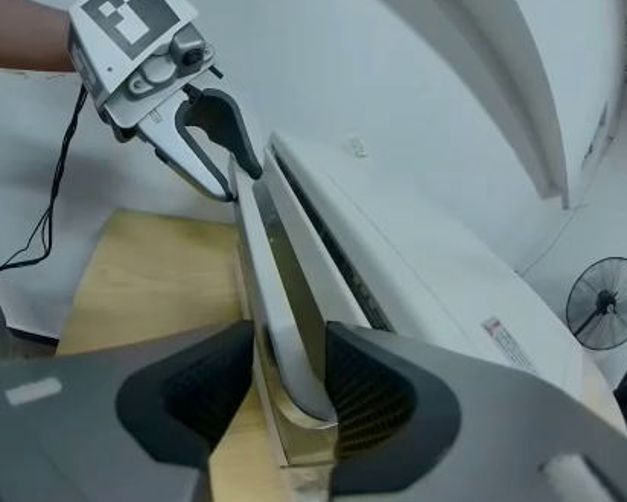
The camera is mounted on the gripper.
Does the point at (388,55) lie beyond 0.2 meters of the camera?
Yes.

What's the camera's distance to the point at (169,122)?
0.142 meters.

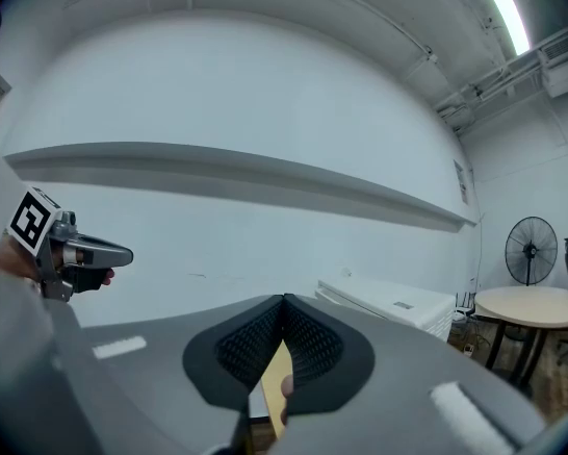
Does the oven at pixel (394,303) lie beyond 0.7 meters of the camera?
No.

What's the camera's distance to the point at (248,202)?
0.715 meters.

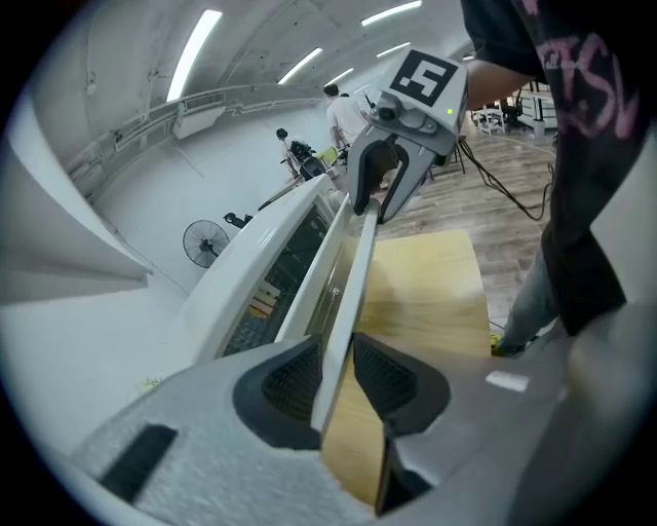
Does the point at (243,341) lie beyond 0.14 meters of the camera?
Yes.

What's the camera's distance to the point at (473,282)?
0.253 meters.

